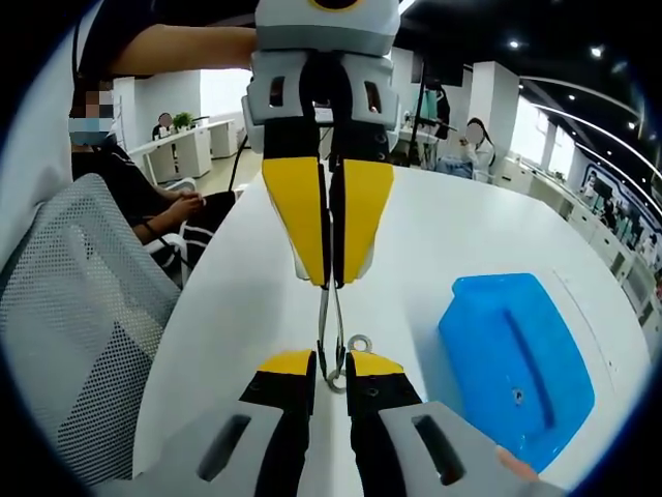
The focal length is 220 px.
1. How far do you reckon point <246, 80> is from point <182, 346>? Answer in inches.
Looks like 183.3 in.
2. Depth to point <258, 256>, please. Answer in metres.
Approximately 0.238 m.
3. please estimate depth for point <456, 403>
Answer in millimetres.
The depth is 117 mm.
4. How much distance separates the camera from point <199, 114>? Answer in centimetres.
320.3 cm.
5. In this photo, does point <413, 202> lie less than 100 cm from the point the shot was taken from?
Yes
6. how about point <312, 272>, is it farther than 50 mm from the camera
Yes
